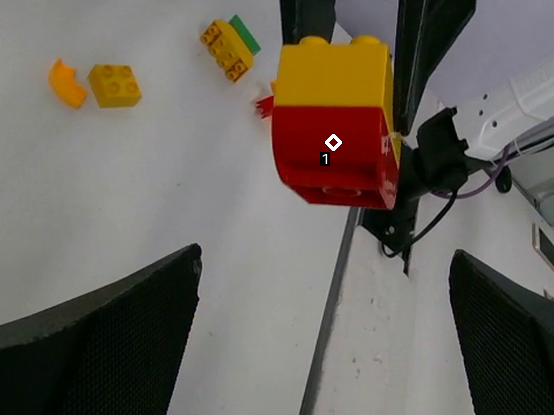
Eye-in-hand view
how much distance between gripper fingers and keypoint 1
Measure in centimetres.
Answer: around 4 centimetres
